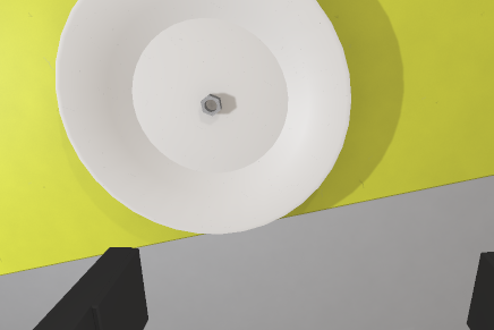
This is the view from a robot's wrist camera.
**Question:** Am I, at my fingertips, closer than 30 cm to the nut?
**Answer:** Yep.

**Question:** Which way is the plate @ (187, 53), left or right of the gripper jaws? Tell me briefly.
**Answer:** Looks like left.

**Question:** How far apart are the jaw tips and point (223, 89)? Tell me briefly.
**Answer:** About 19.1 cm straight-line.

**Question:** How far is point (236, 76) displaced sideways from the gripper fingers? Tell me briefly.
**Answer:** Approximately 4.4 cm left.

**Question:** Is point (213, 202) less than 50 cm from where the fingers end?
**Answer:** Yep.

